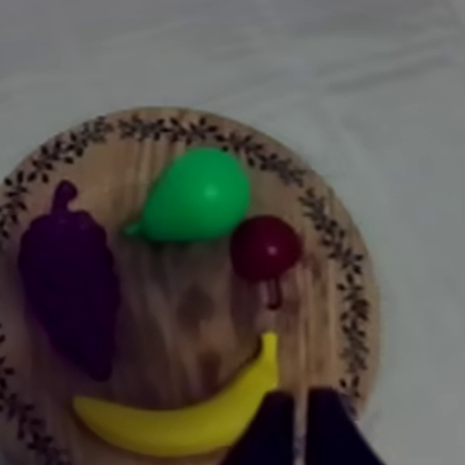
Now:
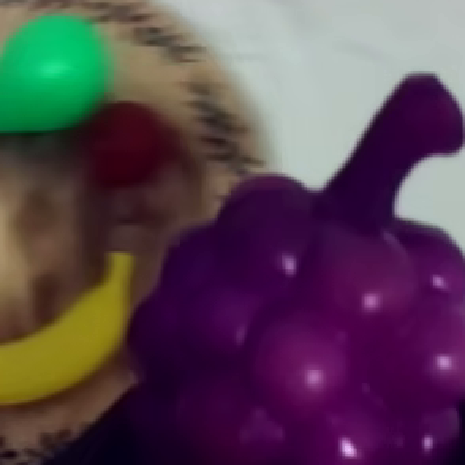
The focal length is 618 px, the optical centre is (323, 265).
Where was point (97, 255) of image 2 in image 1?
[252, 335]
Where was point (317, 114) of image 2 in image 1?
[396, 217]
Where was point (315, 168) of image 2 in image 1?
[400, 258]
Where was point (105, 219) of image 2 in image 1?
[250, 306]
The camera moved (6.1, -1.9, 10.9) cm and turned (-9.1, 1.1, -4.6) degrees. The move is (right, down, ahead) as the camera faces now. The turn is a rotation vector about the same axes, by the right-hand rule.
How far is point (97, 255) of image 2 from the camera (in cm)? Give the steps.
In image 1: (252, 335)
Lens distortion: too large to triangulate
Estimated depth: about 32.0 cm
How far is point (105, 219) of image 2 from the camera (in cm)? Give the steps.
In image 1: (250, 306)
Lens distortion: too large to triangulate
Estimated depth: about 32.3 cm
